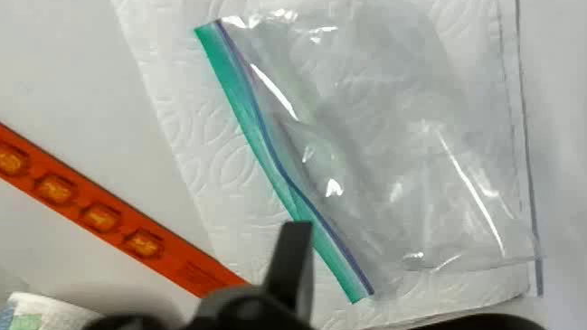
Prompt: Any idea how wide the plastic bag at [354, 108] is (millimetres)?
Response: 112 mm

